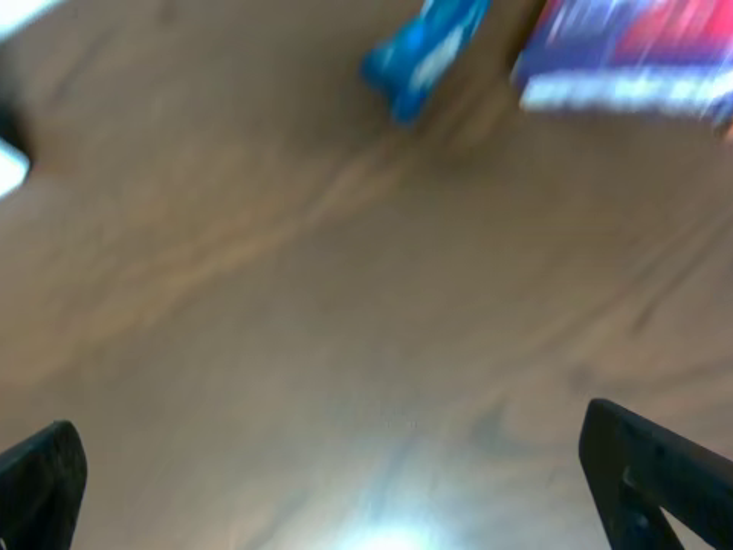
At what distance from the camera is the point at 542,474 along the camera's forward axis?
0.348 m

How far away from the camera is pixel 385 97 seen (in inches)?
16.10

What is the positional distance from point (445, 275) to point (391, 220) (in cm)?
5.9

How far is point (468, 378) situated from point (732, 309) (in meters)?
0.177

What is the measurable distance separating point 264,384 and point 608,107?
332 mm

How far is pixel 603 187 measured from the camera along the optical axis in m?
0.374

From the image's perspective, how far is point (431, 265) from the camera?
1.253 ft

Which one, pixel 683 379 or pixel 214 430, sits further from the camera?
pixel 214 430

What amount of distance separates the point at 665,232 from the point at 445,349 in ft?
0.562

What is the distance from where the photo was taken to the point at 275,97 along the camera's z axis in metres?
0.423

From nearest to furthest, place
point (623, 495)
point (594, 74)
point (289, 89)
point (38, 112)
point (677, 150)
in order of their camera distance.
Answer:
1. point (623, 495)
2. point (594, 74)
3. point (677, 150)
4. point (289, 89)
5. point (38, 112)

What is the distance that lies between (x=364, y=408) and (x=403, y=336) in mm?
61

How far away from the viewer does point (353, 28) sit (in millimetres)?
424

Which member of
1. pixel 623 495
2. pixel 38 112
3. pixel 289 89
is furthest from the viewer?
pixel 38 112

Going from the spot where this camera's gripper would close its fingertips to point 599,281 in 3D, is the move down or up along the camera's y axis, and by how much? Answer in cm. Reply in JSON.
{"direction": "up", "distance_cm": 3.0}

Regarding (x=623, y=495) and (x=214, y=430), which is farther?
(x=214, y=430)

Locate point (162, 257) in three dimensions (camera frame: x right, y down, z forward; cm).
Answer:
(-17.7, -1.5, 41.4)

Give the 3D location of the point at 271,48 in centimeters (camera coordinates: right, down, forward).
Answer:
(-8.5, -20.2, 43.2)

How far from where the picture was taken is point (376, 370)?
37.4cm

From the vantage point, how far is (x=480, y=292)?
14.71 inches

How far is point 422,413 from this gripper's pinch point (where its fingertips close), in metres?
0.283

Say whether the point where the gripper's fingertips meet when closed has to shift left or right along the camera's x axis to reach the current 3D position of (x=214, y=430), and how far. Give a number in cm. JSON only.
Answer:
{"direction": "left", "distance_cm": 11.1}

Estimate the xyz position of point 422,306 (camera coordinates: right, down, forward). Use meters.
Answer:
(0.041, 0.023, 0.378)

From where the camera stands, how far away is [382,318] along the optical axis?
380mm

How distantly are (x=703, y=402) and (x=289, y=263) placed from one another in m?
0.301

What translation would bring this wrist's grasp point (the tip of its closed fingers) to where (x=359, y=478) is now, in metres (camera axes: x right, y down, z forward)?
(0.004, 0.114, 0.268)

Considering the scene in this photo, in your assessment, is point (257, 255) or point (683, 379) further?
point (257, 255)
